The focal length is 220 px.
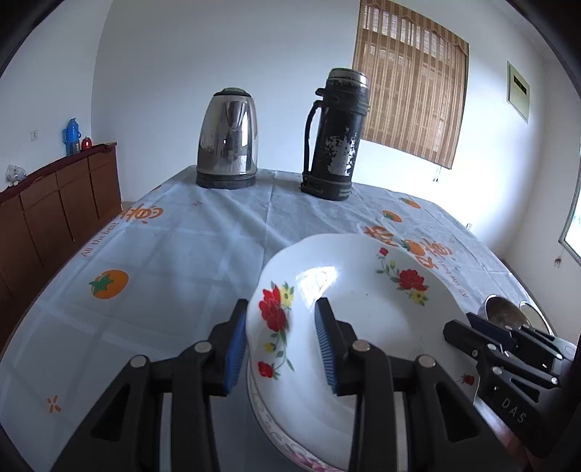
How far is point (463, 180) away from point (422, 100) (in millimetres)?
922

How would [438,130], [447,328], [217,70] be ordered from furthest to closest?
1. [438,130]
2. [217,70]
3. [447,328]

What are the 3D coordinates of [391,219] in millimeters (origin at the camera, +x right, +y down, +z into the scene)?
(258, -68, 486)

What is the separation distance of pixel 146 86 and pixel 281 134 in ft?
4.457

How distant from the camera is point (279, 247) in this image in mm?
317

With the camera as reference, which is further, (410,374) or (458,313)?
(458,313)

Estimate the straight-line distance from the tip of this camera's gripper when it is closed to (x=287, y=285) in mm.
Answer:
14

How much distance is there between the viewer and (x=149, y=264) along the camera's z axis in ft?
0.811

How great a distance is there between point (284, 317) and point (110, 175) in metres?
2.419

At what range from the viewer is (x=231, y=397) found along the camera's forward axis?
0.139 m

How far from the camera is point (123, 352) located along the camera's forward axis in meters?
0.143

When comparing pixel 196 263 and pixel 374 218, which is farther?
pixel 374 218

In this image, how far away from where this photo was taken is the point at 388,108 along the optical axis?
1429mm

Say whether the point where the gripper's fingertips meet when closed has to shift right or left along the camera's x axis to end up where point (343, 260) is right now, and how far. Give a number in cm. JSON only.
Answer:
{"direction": "right", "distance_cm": 4.7}

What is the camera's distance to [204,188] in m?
0.483

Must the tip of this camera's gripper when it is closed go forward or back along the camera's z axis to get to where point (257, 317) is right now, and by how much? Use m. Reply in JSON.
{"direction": "back", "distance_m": 0.022}

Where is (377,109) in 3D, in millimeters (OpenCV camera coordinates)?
(770, -1143, 1449)

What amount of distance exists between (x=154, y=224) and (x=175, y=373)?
0.335 m

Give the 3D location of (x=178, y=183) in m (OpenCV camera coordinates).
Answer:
(-0.269, -0.165, 0.503)

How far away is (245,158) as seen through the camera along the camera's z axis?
502mm

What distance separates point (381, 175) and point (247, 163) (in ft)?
5.274

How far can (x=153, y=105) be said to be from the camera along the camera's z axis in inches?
55.49

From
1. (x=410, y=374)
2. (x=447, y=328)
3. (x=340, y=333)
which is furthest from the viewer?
(x=447, y=328)

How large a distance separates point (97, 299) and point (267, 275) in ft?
0.691

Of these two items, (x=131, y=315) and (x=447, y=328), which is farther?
(x=131, y=315)

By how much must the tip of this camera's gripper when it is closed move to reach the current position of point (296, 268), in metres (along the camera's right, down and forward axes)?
(0.009, -0.021, 0.018)

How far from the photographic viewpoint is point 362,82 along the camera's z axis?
1.234 ft
